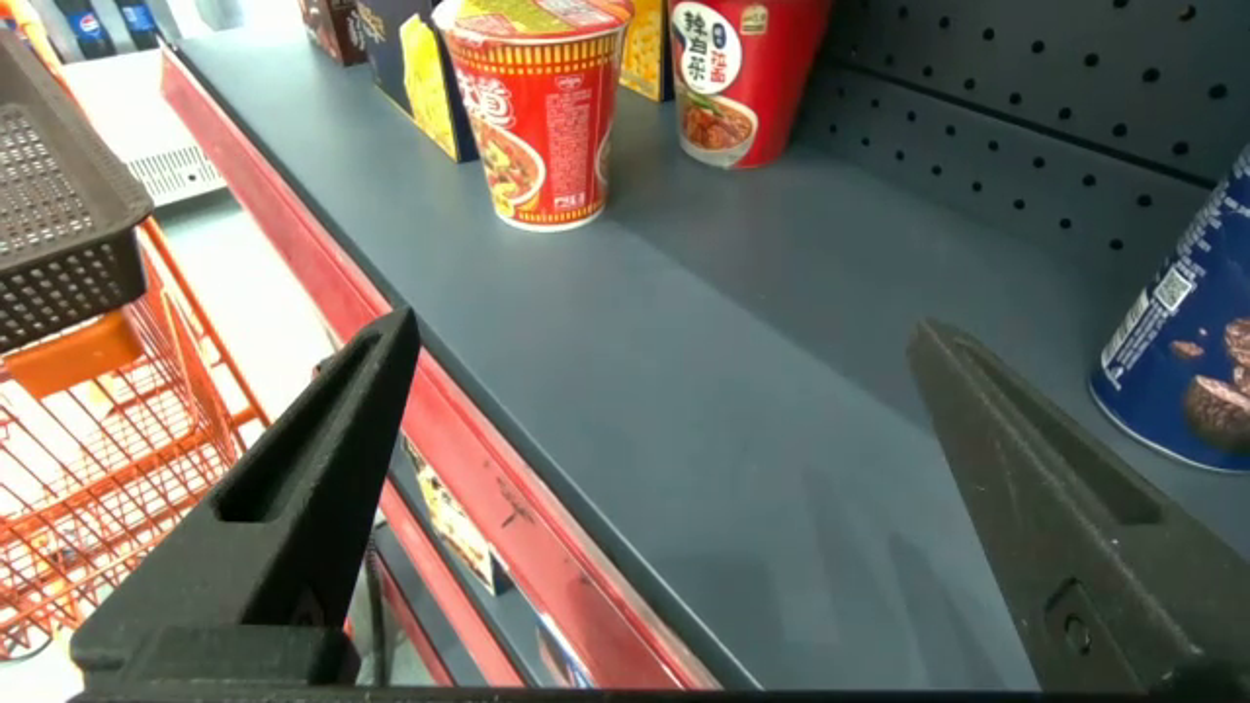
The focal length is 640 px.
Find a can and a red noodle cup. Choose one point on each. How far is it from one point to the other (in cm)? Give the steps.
Can: pixel (1168, 381), depth: about 23.9 cm
Red noodle cup: pixel (745, 40), depth: about 36.3 cm
Offset in the image plane: about 23.2 cm
Depth offset = 36.3 - 23.9 = 12.4 cm
Total distance = sqrt(offset in the image plane^2 + depth offset^2) = sqrt(23.2^2 + 12.4^2) = 26.3 cm
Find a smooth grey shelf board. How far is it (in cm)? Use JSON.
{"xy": [670, 342], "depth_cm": 29.8}
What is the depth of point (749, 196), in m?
0.391
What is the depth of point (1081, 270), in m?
0.334
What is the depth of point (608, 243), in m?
0.355
